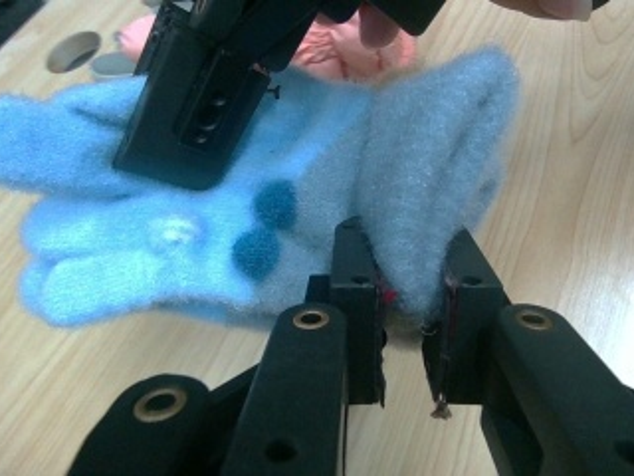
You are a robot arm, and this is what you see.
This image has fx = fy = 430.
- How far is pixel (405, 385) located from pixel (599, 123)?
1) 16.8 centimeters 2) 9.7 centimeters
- 1)
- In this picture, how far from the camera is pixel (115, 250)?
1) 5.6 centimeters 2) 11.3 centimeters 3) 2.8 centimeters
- 2)
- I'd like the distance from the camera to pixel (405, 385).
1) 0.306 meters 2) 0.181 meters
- 2)
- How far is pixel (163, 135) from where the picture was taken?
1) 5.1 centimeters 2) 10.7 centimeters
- 2)
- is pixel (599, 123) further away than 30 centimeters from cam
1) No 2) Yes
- 1)
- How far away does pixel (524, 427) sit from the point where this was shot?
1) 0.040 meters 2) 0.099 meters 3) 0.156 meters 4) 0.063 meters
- 4)
